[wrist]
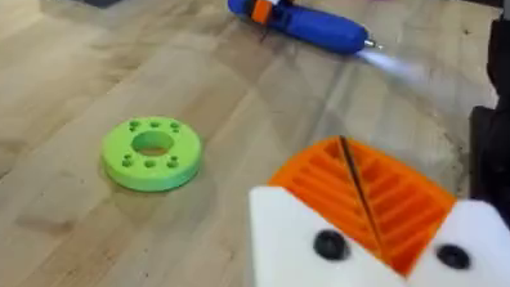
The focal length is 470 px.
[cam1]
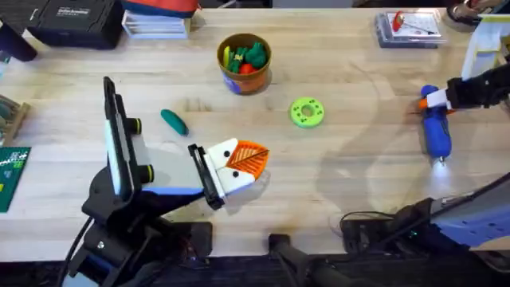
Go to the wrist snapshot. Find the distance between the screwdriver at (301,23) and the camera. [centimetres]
~65.2 cm.
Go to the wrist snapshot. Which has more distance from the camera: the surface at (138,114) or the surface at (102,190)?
The surface at (138,114).
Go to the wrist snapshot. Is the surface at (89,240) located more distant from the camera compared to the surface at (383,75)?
No.
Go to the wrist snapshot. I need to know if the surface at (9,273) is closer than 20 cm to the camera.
No.
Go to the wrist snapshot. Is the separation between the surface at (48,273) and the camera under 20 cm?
No.
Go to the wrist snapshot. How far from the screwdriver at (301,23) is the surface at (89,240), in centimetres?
~43.0 cm.
